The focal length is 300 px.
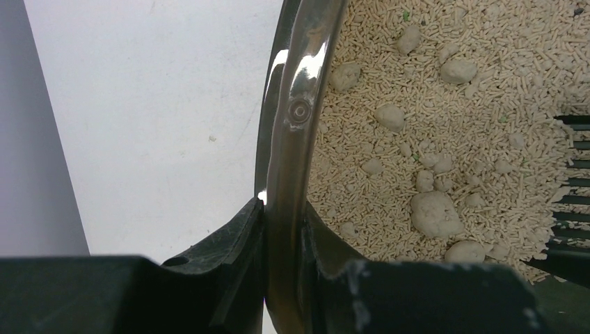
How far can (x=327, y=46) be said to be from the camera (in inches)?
4.17

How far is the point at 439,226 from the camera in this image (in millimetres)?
235

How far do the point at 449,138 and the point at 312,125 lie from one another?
0.16 meters

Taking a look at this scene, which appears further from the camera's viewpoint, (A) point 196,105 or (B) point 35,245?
(B) point 35,245

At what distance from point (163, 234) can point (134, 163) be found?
0.09 metres

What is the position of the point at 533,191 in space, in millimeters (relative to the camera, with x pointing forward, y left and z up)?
(224, -181, -16)

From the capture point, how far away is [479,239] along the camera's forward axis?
238mm

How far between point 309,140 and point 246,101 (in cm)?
18.0

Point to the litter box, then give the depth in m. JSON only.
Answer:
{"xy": [299, 84], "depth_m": 0.108}

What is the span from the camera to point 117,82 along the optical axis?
1.073 ft

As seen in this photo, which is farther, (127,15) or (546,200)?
(127,15)

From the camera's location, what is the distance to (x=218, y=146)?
297 mm

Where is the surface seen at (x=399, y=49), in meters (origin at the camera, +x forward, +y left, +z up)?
(0.211, -0.075, 0.085)

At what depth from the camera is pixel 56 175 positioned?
401 millimetres

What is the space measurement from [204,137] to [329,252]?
9.66 inches

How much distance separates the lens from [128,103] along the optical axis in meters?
0.33

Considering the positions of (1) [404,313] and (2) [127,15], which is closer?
(1) [404,313]

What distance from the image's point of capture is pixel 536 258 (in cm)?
23.3
